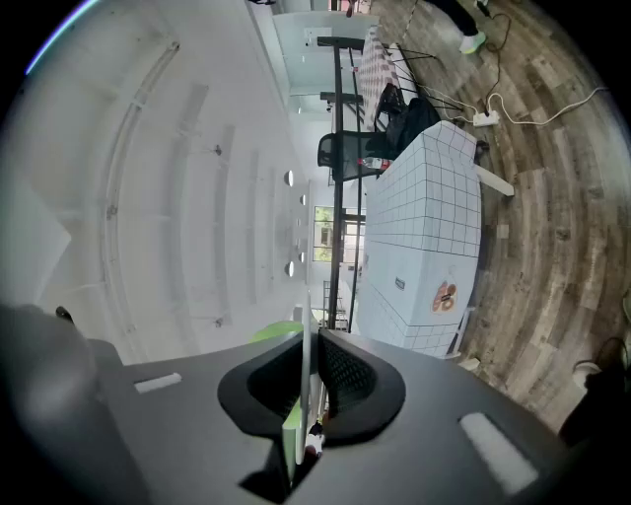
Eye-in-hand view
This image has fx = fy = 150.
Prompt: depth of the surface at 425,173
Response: It's 42.4 centimeters away.

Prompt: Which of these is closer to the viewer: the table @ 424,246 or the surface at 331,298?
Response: It's the table @ 424,246.

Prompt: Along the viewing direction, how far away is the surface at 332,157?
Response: The depth is 110.7 centimeters.

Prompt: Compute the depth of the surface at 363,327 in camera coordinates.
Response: Around 109.2 centimeters.

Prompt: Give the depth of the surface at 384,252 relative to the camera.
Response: 82.5 centimeters, roughly.

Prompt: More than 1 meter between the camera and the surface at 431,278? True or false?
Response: False

